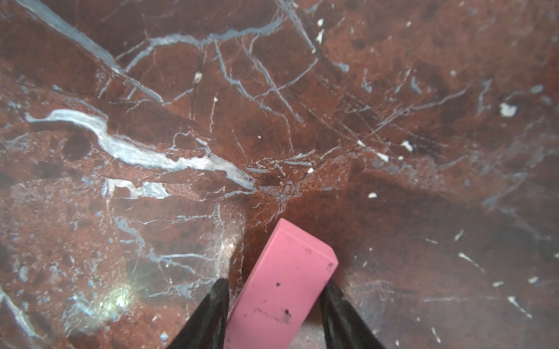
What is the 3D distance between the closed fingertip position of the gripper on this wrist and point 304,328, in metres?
0.030

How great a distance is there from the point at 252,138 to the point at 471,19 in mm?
104

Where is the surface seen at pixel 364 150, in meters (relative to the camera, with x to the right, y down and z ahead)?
(0.043, -0.011, 0.091)

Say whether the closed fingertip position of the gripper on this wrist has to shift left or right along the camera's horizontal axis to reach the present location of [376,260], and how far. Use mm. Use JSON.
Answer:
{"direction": "right", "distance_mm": 51}

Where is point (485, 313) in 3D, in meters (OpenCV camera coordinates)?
(0.101, 0.061, 0.093)

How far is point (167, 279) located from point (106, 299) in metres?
0.040

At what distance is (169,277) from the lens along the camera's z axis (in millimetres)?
106

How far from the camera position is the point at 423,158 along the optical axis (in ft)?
0.293

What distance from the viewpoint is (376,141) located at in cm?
9.0

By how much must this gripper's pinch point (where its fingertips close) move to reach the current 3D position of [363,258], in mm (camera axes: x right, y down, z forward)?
(45, -13, 1)

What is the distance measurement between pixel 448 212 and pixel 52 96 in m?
0.203

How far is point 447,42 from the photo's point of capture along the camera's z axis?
8.4cm

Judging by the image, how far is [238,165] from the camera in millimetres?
97

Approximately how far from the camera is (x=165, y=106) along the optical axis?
0.098 meters

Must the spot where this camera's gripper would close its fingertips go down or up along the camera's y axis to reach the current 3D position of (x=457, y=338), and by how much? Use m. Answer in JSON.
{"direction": "down", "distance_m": 0.023}

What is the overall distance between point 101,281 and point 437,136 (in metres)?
0.185

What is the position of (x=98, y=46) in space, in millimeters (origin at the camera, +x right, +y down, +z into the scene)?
(-87, -61, 98)

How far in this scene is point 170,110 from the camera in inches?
3.86

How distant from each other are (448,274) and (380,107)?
3.16 inches

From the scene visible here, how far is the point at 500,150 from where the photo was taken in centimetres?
8.6

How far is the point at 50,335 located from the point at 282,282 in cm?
15.0

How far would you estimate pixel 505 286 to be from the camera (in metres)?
0.091
